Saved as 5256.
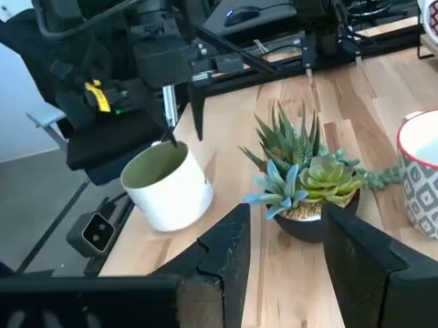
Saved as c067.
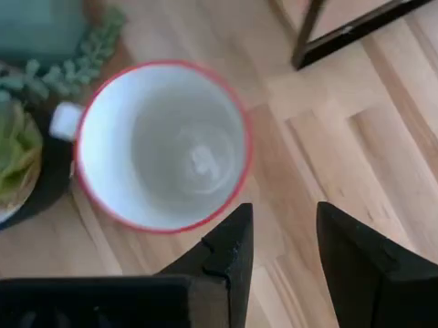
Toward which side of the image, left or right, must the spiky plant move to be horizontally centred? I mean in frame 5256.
left
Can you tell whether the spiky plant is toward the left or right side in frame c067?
left
